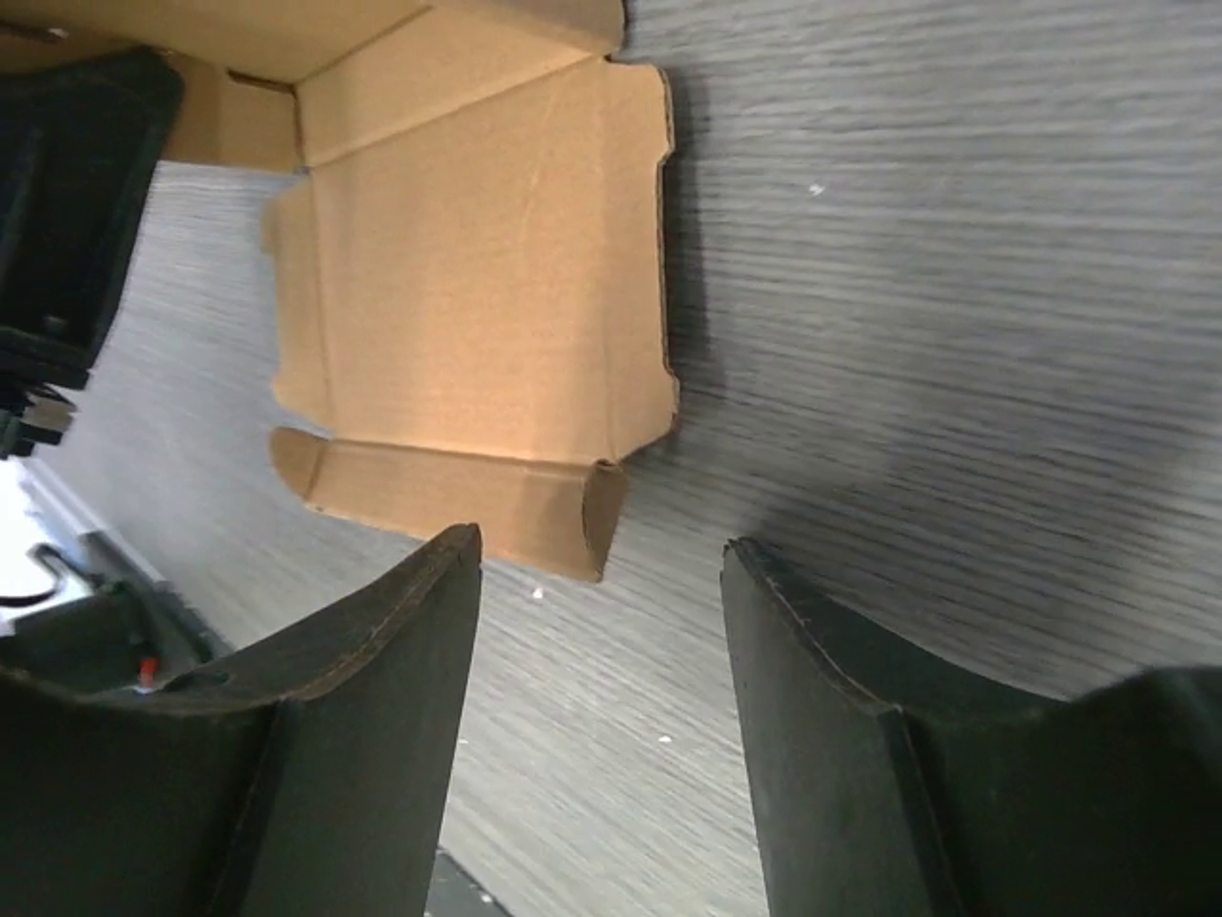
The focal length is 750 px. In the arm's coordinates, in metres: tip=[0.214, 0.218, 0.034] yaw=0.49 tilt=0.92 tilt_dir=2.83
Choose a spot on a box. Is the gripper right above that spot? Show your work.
Box: pixel (464, 247)
Where the gripper would land: (663, 522)
Gap right in the picture: about -0.059 m
Gap up in the picture: about 0.059 m
Picture right, in the arm's axes = (cos(yaw), sin(yaw)) = (cos(0.49), sin(0.49)) = (0.882, 0.471)
Picture up, in the arm's axes = (-sin(yaw), cos(yaw)) = (-0.471, 0.882)
Move = gap right * picture right + gap up * picture up = -0.059 * (0.882, 0.471) + 0.059 * (-0.471, 0.882) = (-0.080, 0.024) m
New position = tip + move = (0.214, 0.218) + (-0.080, 0.024) = (0.134, 0.242) m
Length of the move = sqrt((-0.080)^2 + 0.024^2) = 0.084 m
Lined up (within 0.02 m)? 0.084 >= 0.02, so no
